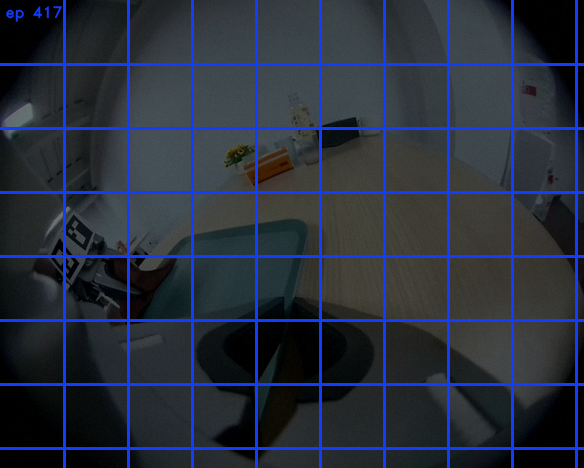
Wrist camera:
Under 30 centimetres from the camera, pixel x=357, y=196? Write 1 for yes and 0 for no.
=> 1
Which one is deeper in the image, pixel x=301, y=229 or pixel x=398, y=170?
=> pixel x=398, y=170
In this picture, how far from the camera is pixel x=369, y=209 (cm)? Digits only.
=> 16.7
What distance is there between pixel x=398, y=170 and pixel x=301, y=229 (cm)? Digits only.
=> 22.8
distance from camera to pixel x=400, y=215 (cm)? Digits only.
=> 14.0
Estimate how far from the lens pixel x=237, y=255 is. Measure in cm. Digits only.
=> 18.3
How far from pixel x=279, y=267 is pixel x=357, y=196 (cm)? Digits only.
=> 15.4
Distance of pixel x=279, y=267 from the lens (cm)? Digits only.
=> 15.1
